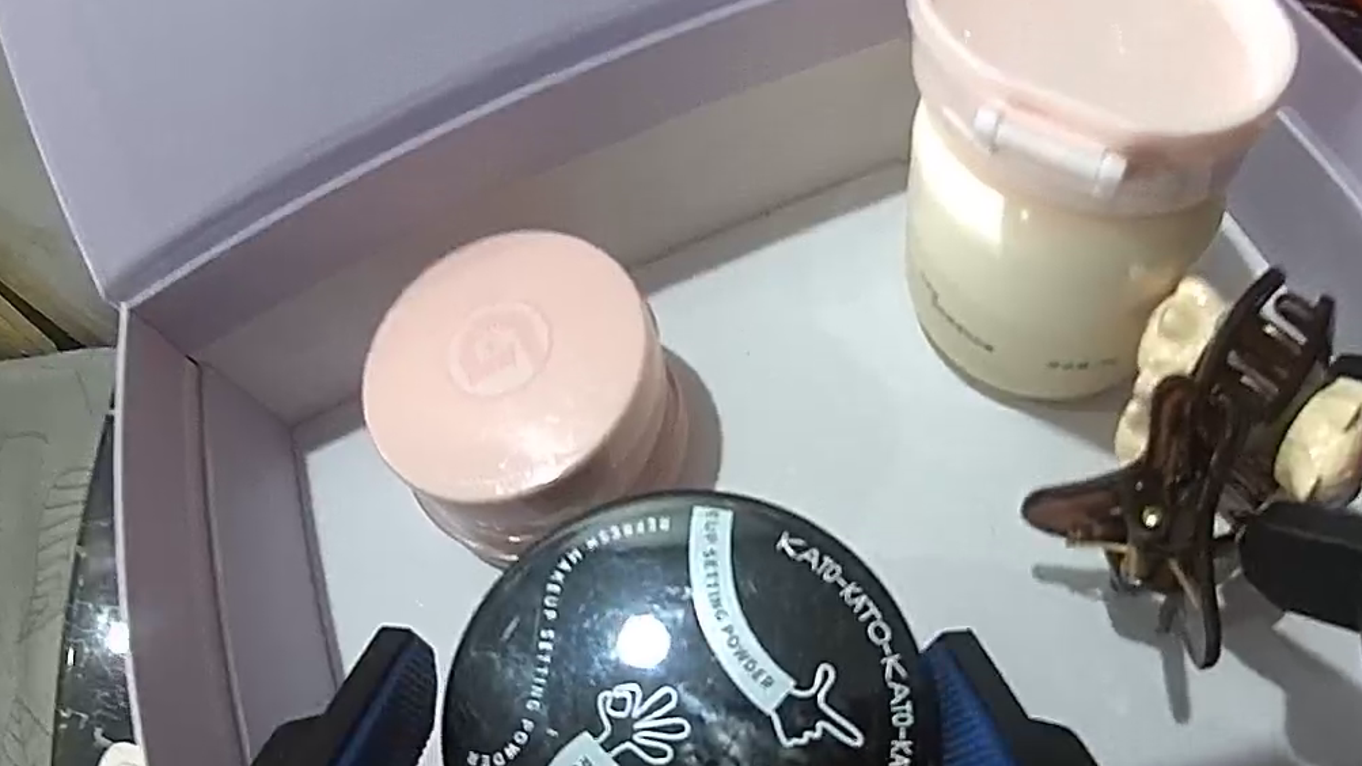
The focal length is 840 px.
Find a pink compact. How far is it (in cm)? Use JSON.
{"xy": [511, 391], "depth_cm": 12.7}
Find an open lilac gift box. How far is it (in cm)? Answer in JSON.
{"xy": [219, 412], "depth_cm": 14.8}
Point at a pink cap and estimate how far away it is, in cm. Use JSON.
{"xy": [1088, 113], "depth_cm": 8.3}
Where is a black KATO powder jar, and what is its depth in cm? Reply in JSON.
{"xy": [687, 731], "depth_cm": 9.5}
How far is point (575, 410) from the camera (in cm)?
12.5
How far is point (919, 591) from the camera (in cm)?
13.6
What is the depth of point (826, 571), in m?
0.10
